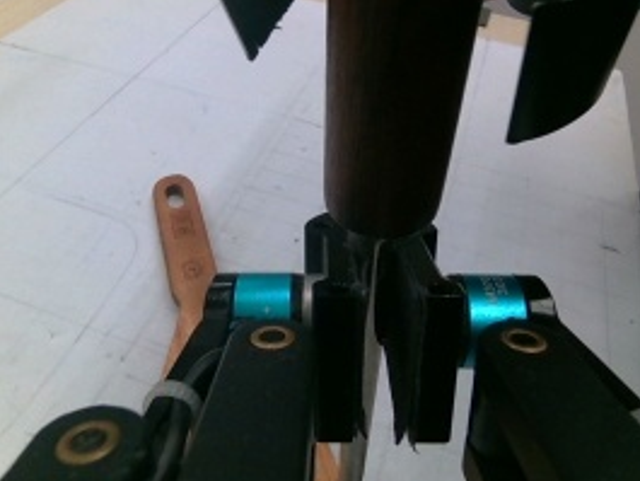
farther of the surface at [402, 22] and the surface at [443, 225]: surface at [443, 225]
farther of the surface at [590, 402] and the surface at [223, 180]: surface at [223, 180]
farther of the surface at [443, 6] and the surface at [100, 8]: surface at [100, 8]
